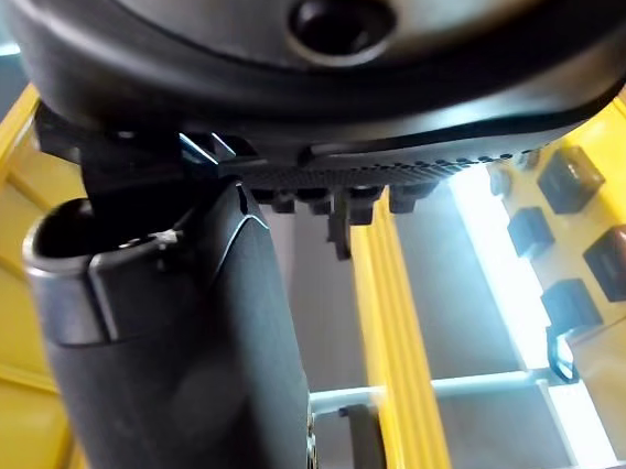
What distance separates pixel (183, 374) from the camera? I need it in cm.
5.5cm
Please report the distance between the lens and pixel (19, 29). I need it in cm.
5.1cm
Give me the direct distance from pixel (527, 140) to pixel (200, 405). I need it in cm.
8.0cm
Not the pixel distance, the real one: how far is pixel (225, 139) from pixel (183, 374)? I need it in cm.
4.5cm
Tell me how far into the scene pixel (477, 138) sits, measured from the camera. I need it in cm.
6.6cm
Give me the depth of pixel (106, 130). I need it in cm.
6.2cm
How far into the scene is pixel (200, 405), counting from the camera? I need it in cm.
5.7cm
